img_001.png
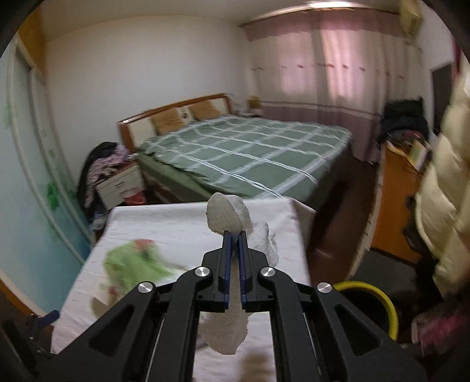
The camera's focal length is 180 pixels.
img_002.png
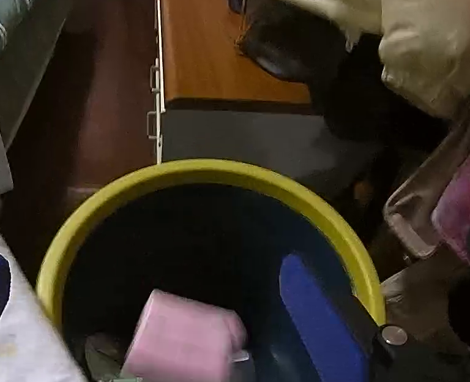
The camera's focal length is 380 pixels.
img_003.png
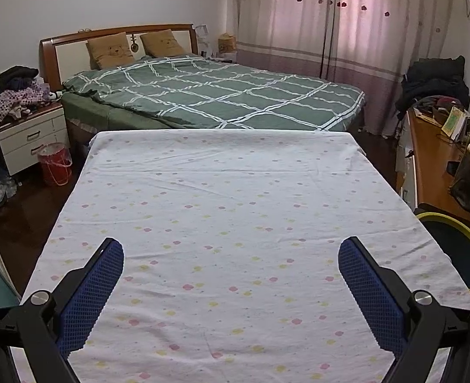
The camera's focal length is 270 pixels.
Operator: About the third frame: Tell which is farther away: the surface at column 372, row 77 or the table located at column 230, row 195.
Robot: the surface at column 372, row 77
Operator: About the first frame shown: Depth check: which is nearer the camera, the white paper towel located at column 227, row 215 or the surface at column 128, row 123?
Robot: the white paper towel located at column 227, row 215
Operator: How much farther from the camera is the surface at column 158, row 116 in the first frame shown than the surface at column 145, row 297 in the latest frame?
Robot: 1.91 m
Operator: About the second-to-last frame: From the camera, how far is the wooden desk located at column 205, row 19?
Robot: 0.80 m
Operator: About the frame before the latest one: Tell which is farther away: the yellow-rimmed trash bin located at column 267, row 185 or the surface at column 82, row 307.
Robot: the yellow-rimmed trash bin located at column 267, row 185
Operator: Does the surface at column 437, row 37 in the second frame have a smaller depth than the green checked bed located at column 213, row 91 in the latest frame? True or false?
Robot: true
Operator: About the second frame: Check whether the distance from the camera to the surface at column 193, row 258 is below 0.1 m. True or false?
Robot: false
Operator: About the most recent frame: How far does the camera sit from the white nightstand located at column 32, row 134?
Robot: 1.50 m
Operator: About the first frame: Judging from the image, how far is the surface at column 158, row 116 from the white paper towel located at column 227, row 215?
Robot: 2.54 m
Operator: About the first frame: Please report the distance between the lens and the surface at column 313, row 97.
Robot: 2.46 m
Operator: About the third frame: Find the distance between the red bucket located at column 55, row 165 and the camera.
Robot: 1.56 m
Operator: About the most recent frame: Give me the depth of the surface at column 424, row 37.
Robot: 2.08 m
